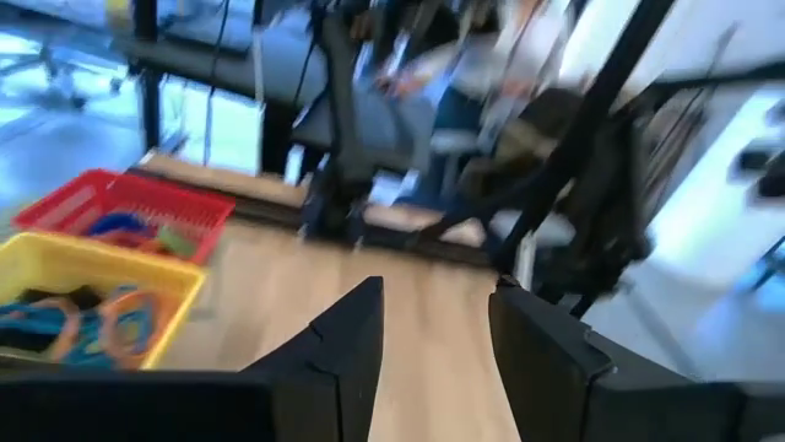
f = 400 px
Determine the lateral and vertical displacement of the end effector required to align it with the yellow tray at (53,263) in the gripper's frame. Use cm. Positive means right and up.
-31.9, -9.8

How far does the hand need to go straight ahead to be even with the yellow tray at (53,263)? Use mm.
222

